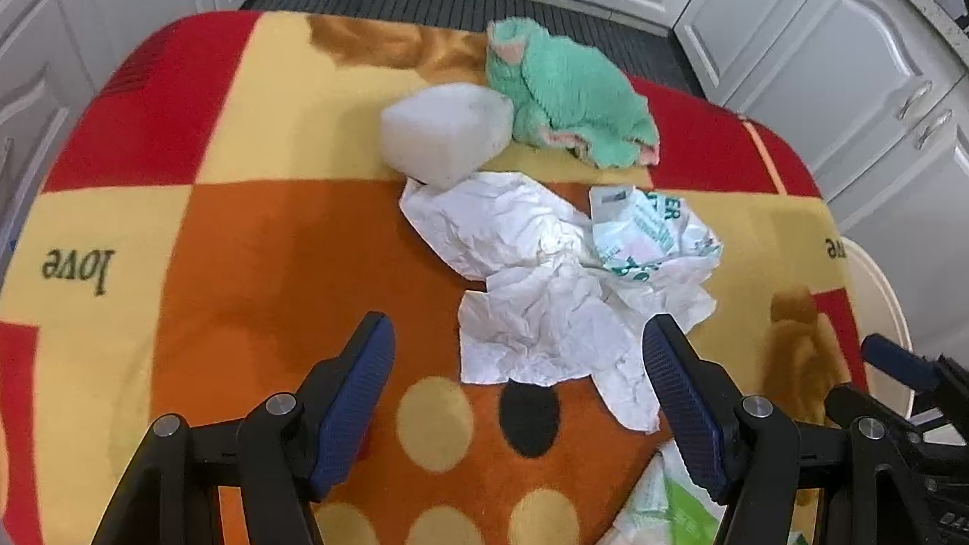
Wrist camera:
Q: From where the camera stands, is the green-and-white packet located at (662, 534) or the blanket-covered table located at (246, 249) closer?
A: green-and-white packet
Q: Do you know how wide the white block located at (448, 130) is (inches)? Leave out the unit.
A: 2.6
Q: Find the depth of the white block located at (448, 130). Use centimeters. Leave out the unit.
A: 18.6
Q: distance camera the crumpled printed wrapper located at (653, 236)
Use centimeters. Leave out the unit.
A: 18.0
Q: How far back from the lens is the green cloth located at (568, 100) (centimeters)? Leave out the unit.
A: 20.1
